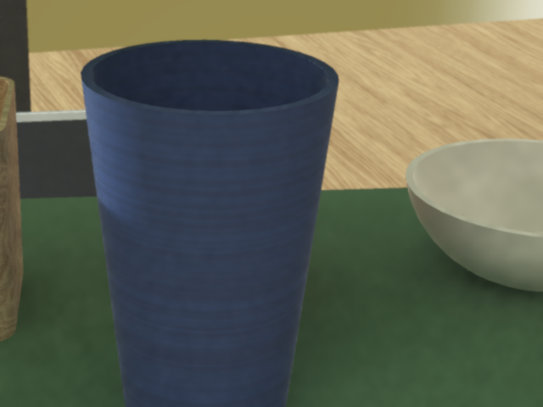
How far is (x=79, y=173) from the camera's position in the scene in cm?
136.9

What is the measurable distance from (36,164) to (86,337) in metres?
0.94

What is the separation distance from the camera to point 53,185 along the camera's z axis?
1.36 metres

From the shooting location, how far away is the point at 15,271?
1.467 ft

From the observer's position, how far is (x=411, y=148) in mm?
4597

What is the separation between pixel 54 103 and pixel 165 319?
467.0cm

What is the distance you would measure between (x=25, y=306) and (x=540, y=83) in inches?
202.24

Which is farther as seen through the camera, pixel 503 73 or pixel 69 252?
pixel 503 73

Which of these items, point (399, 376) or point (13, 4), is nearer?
point (399, 376)

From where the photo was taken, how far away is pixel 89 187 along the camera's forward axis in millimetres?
1375

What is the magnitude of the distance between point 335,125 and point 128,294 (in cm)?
447.0

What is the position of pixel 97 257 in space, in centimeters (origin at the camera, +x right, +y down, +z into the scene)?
(-6.9, 2.1, 50.0)

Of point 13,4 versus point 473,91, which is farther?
point 473,91

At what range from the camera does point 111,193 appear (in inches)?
13.95

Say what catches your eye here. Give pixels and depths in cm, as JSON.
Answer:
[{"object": "cup", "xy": [208, 212], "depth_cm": 34.3}]

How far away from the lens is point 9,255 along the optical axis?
0.43 metres

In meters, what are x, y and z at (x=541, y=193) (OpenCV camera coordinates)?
(0.115, -0.004, 0.536)

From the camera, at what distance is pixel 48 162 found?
135.8 cm
